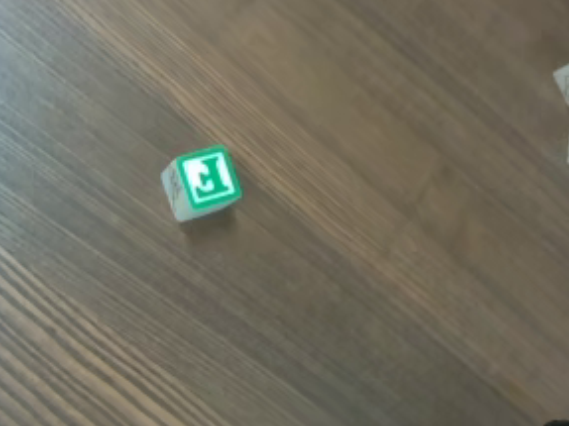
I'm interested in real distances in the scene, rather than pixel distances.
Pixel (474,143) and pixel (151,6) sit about 230 millimetres from each other.
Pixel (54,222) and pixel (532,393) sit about 315 millimetres from each other.
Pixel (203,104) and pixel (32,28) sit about 102 millimetres from each other.
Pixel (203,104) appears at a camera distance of 372 millimetres.
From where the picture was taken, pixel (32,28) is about 341 millimetres away.
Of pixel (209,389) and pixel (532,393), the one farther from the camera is pixel (532,393).
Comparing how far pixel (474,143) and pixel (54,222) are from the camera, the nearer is pixel (54,222).
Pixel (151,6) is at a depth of 372 millimetres.
